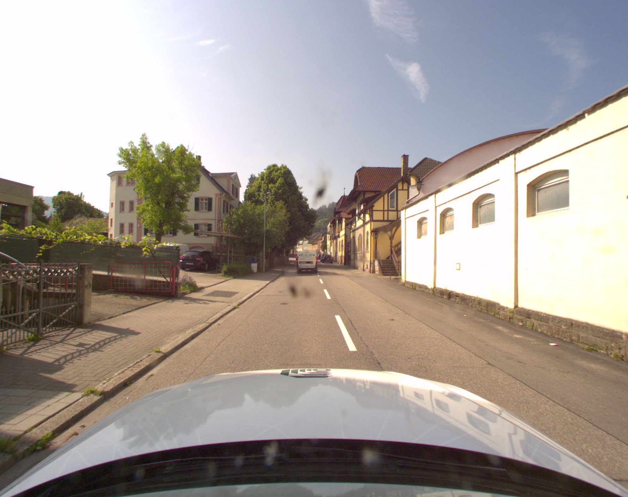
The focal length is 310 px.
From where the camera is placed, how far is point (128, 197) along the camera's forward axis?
38498mm

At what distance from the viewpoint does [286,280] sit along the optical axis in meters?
18.7

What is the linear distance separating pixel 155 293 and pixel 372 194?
82.8 ft

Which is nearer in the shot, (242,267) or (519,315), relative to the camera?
(519,315)

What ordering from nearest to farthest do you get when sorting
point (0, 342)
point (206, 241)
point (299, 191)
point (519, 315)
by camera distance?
point (0, 342)
point (519, 315)
point (206, 241)
point (299, 191)

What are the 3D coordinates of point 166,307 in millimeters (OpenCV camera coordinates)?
(-3999, 1564, 8108)

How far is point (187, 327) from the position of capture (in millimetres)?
6162

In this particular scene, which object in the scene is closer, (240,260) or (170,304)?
(170,304)

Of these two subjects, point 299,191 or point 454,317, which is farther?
point 299,191

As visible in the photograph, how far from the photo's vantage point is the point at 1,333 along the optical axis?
4213 mm

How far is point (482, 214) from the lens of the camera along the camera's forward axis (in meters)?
9.26

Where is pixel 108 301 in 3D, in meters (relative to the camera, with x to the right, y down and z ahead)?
(-5.77, 1.45, 8.32)

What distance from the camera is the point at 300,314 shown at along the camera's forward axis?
7868mm

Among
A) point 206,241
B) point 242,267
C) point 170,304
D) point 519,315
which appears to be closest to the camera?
point 519,315

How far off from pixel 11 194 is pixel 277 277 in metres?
20.0

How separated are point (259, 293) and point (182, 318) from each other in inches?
233

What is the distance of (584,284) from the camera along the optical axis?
551 cm

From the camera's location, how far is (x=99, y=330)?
5485mm

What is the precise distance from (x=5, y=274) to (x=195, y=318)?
136 inches

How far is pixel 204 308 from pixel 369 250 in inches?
861

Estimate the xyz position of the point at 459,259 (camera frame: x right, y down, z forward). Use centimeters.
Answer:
(469, 35, 1015)

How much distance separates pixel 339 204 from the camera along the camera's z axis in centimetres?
6448

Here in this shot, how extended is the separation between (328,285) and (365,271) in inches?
572
